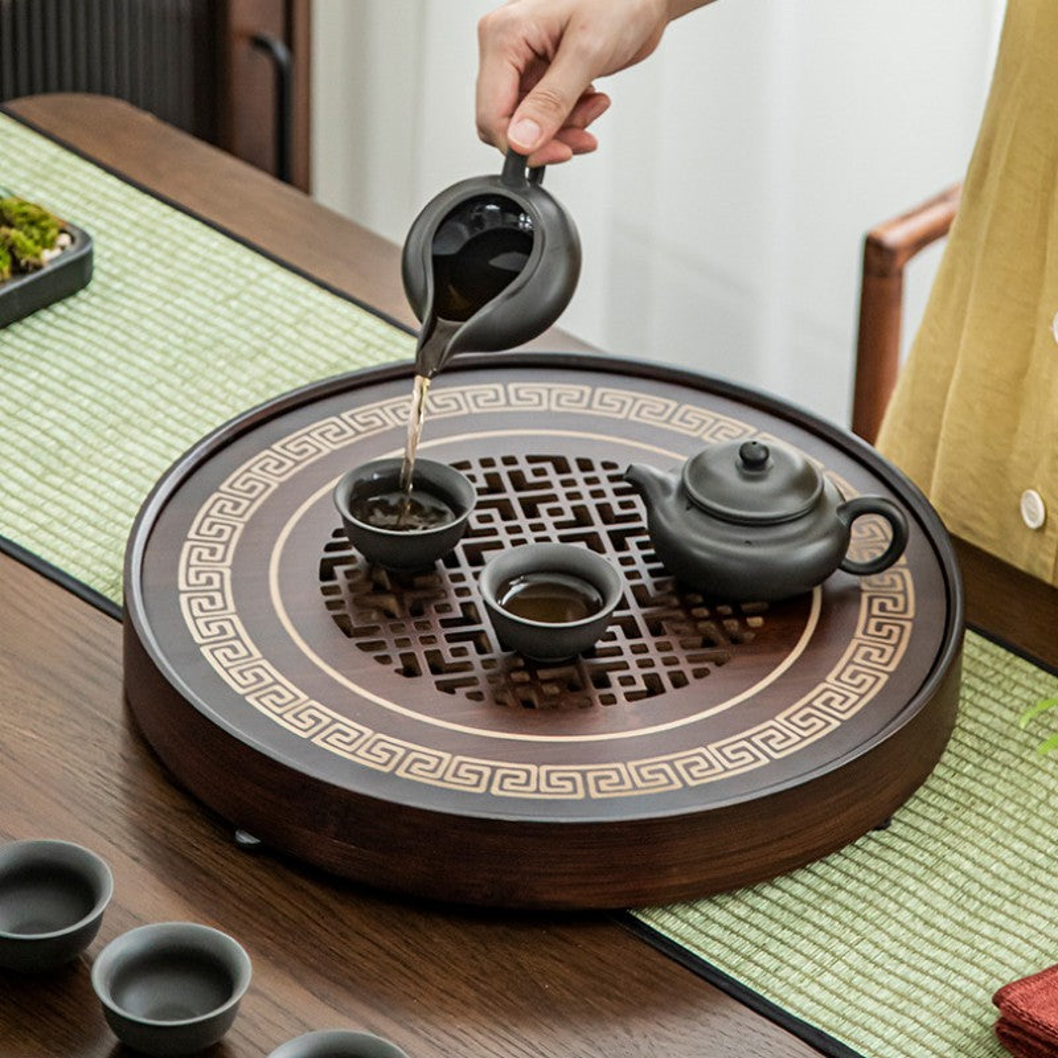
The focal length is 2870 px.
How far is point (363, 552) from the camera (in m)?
1.363
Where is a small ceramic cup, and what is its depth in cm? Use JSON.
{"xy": [549, 631], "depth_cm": 129.1}
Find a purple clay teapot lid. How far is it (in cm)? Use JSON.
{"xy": [751, 482], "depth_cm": 135.3}
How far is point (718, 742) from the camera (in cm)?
128.3
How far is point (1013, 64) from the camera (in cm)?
146.4
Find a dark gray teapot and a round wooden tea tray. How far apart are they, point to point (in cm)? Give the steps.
Dark gray teapot: at (757, 523), depth ≈ 134.6 cm
Round wooden tea tray: at (488, 725), depth ≈ 128.6 cm
Difference in the image plane ≈ 15.5 cm
Depth difference = 134.6 − 128.6 = 6.0 cm
Distance = √(difference in the image plane² + depth difference²) = √(15.5² + 6.0²) = 16.6 cm
